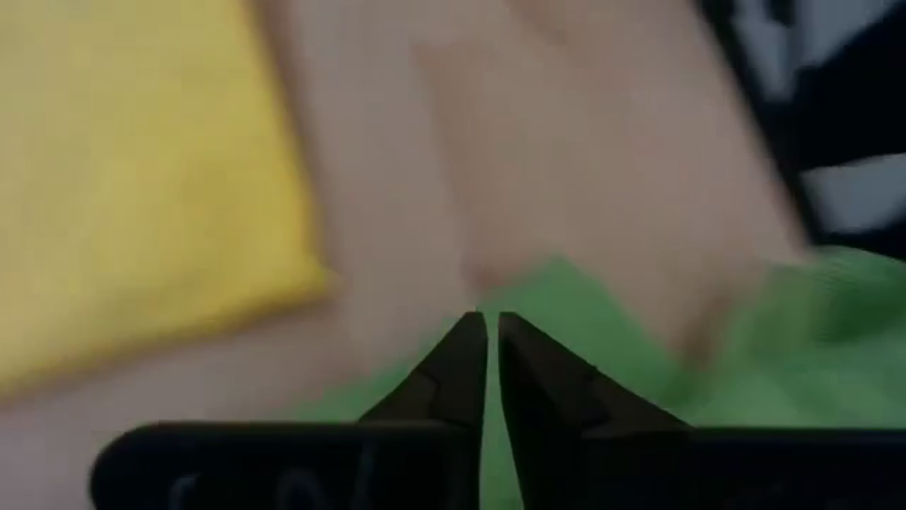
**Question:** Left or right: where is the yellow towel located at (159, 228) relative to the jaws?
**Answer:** Left

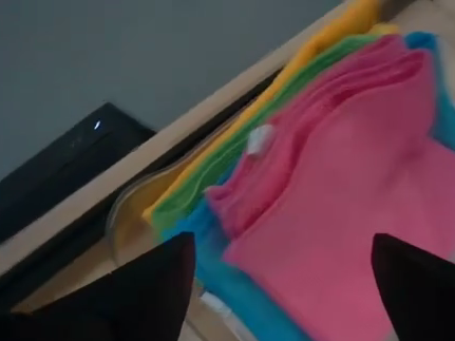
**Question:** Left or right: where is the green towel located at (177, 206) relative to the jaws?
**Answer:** Left

